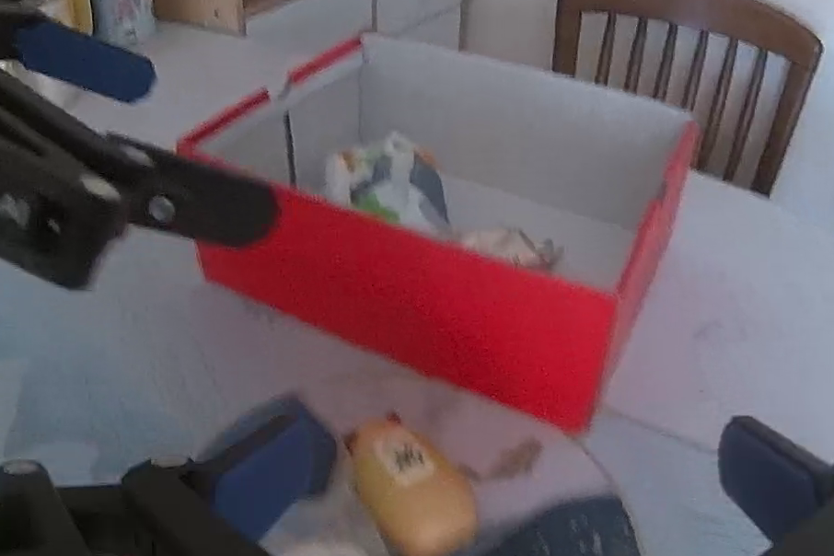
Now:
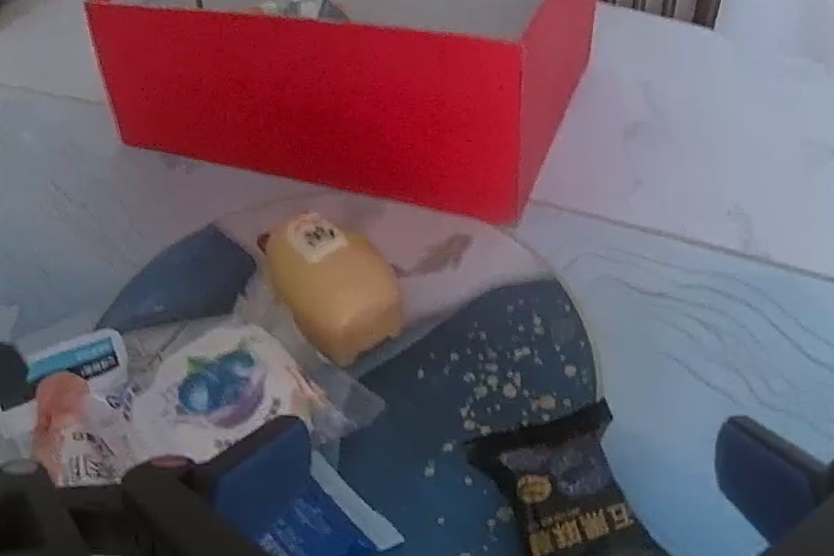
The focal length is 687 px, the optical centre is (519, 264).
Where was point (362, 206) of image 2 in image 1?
[440, 398]
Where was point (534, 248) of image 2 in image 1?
[601, 461]
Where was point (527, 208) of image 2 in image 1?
[597, 415]
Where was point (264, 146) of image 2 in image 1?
[350, 321]
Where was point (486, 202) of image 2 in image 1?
[560, 410]
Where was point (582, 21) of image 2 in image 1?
[668, 220]
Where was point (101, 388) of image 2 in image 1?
hidden
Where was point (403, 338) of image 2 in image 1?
[473, 545]
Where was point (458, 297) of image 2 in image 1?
[527, 509]
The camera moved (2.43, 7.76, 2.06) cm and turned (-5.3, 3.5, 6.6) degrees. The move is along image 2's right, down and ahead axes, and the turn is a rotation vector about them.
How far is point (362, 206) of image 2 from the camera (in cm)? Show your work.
Match in image 1: (440, 398)
Lens distortion: small
With the camera's turn undone = (440, 398) rotated by (5.3, -3.5, -6.6) degrees = (411, 344)
Parallax in y = 344 - 206 = 138 px
Pixels from centre = 344 - 264 = 80 px
Depth = (focal length * move down - pixels from centre * move ahead) / parallax = (687 * 7.76 - 80 * 2.06) / 138 = (5331.12 - 164.8) / 138 = 5166.32 / 138 = 37.4 cm
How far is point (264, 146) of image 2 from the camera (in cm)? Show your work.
Match in image 1: (350, 321)
Lens distortion: too large to triangulate
Depth by eye ≈ 37.1 cm
